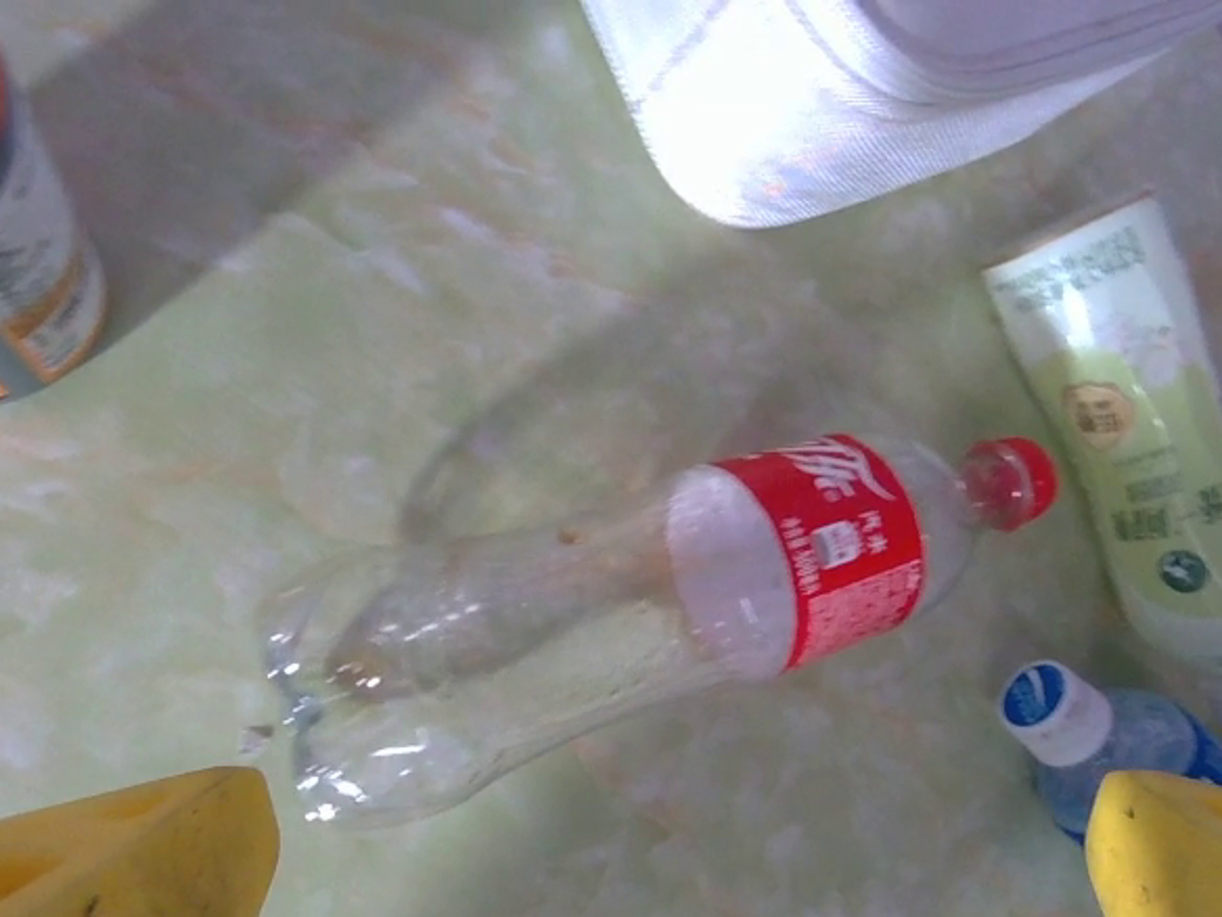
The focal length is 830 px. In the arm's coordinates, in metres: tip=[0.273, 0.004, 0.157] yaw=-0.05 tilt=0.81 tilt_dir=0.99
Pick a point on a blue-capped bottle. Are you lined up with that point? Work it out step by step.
Blue-capped bottle: at (1057, 712)
Going straight down, the gripper lands at: (473, 699)
Gap right in the image ≈ 0.195 m
Gap up in the image ≈ -0.009 m
Image right, in the arm's axes = (cos(yaw), sin(yaw)) = (cos(-0.05), sin(-0.05)) = (0.999, -0.050)
Image up, in the arm's axes = (-sin(yaw), cos(yaw)) = (0.050, 0.999)
Move = gap right * image right + gap up * image up = 0.195 * (0.999, -0.050) + (-0.009) * (0.050, 0.999) = (0.194, -0.019) m
Goal = tip + move = (0.273, 0.004) + (0.194, -0.019) = (0.467, -0.015) m
Distance to move = sqrt(0.194^2 + (-0.019)^2) = 0.195 m
Lined up (within 0.02 m)? 0.195 >= 0.02, so no
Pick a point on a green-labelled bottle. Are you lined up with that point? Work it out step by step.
Green-labelled bottle: at (1130, 440)
Going straight down, the gripper lands at: (473, 699)
Gap right in the image ≈ 0.238 m
Gap up in the image ≈ 0.087 m
Image right, in the arm's axes = (cos(yaw), sin(yaw)) = (cos(-0.05), sin(-0.05)) = (0.999, -0.050)
Image up, in the arm's axes = (-sin(yaw), cos(yaw)) = (0.050, 0.999)
Move = gap right * image right + gap up * image up = 0.238 * (0.999, -0.050) + 0.087 * (0.050, 0.999) = (0.242, 0.075) m
Goal = tip + move = (0.273, 0.004) + (0.242, 0.075) = (0.515, 0.079) m
Distance to move = sqrt(0.242^2 + 0.075^2) = 0.253 m
Lined up (within 0.02 m)? 0.253 >= 0.02, so no
